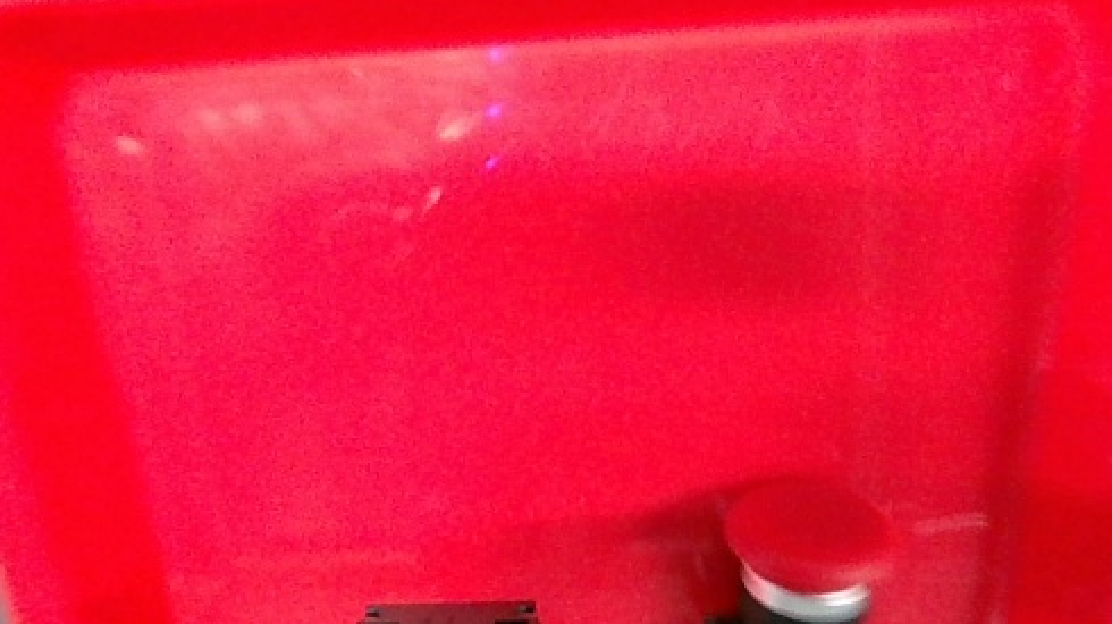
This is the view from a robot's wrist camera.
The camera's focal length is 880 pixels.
- From this vantage point, how far off is the red tray at column 366, row 248 (cm)? No need to be exact.
- About 20 cm.
- Is the breadth of the red-capped button at column 809, row 534 smaller than 7 cm? Return a boolean.
- True
- How far away from the viewer does the red-capped button at column 809, row 534 sit (cm)? No need to be exact.
- I'd say 20 cm.
